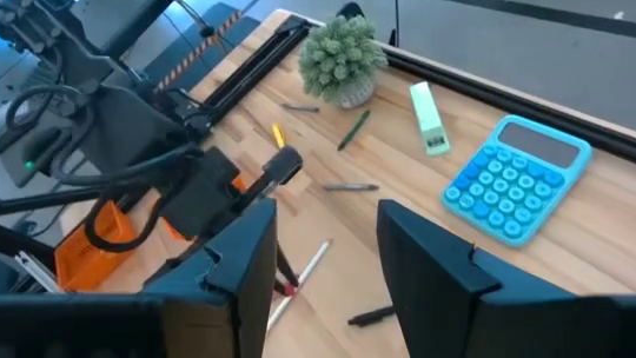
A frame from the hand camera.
Q1. width check, the blue calculator vs 2 inches: is it wider
A1. Yes

Q2. Distance of the blue calculator from the lens (inches)? Just the number.
A2. 18.3

Q3. I need the length of the blue calculator. Answer in inches. Just the number.
A3. 6.2

